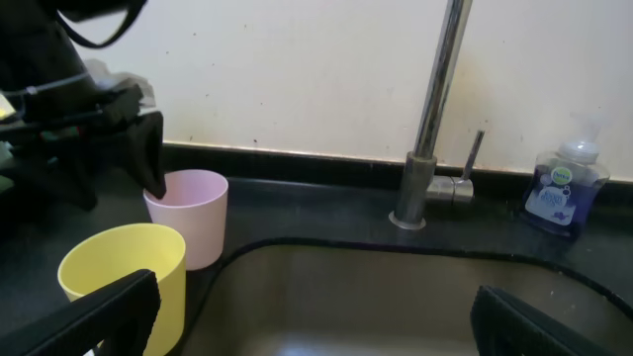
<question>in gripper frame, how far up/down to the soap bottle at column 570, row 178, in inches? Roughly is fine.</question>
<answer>The gripper should go 4 inches down.</answer>
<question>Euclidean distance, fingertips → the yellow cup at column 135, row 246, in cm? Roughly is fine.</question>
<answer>That's about 22 centimetres.</answer>
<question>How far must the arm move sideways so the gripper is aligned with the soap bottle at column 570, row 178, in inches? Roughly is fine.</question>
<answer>My estimate is 12 inches to the right.</answer>
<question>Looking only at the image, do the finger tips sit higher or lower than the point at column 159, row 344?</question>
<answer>In the image, the finger tips appear higher than the point at column 159, row 344.</answer>
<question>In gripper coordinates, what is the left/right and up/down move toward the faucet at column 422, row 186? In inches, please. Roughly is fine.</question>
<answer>The gripper should go 5 inches to the right and 4 inches down.</answer>
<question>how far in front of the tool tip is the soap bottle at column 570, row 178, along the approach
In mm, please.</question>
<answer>284 millimetres forward.</answer>
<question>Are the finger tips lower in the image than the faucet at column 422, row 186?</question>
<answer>Yes.</answer>
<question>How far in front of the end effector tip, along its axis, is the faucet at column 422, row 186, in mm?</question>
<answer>267 millimetres.</answer>
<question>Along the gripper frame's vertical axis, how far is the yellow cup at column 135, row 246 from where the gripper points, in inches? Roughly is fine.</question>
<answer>Move the gripper 4 inches down.</answer>
